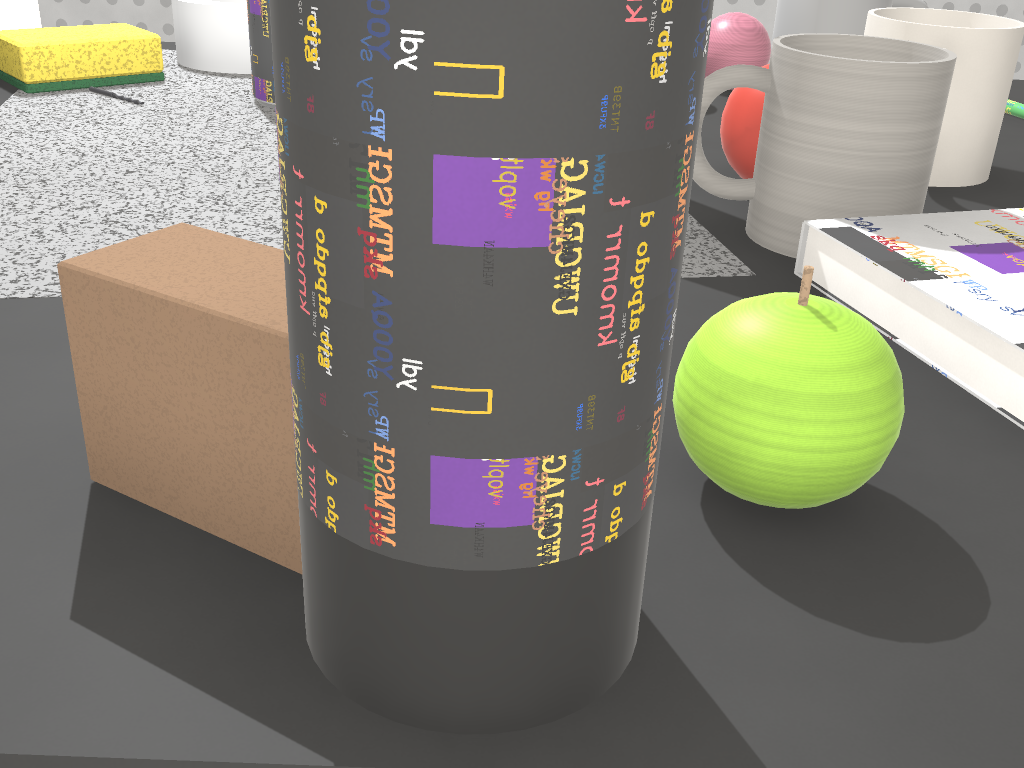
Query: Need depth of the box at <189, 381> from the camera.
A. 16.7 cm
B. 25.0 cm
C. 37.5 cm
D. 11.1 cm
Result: B.
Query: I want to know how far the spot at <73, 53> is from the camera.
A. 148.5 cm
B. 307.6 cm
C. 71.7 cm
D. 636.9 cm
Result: C.
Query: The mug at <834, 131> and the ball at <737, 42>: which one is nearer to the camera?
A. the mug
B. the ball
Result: A.
